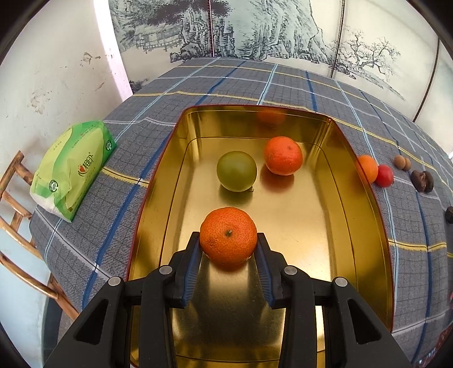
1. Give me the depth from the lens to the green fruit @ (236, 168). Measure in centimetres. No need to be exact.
15 cm
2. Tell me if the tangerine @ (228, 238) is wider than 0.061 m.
no
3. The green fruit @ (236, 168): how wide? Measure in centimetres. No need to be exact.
4 cm
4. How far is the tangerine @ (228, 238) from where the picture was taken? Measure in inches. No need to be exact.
4 in
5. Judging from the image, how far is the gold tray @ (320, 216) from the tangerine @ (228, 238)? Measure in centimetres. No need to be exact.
10 cm
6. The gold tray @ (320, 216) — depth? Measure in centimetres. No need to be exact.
15 cm
